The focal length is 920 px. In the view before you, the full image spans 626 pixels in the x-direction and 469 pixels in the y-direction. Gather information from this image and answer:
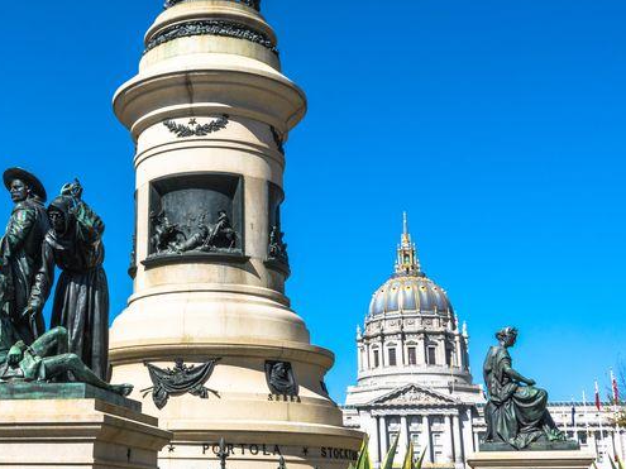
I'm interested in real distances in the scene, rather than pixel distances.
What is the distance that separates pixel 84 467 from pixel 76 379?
3.21 ft

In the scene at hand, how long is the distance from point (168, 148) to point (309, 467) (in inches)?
255

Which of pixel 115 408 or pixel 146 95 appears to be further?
pixel 146 95

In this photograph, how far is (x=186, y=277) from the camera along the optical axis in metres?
16.6

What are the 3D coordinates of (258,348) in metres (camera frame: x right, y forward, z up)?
(-0.93, 15.61, -1.93)

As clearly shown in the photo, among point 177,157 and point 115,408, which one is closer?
point 115,408

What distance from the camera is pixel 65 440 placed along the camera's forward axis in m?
8.15

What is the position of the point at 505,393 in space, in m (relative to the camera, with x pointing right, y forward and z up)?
(3.59, 18.05, -3.01)

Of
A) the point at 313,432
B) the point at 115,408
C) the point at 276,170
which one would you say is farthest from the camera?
the point at 276,170

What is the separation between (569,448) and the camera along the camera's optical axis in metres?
17.4

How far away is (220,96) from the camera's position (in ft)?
57.3

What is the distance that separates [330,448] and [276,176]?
5428 millimetres

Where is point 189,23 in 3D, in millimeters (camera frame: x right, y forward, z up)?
(-2510, 18416, 4279)

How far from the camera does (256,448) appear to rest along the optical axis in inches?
582

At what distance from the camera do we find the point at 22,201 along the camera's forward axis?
960 cm

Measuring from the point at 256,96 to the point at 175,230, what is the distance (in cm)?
307

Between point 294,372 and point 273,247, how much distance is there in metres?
2.64

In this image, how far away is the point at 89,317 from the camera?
9649 mm

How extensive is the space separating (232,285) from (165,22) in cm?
594

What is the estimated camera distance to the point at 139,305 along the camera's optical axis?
1676 centimetres

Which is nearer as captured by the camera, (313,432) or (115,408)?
(115,408)

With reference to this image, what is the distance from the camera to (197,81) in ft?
56.6

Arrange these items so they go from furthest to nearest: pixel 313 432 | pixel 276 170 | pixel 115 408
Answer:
pixel 276 170
pixel 313 432
pixel 115 408
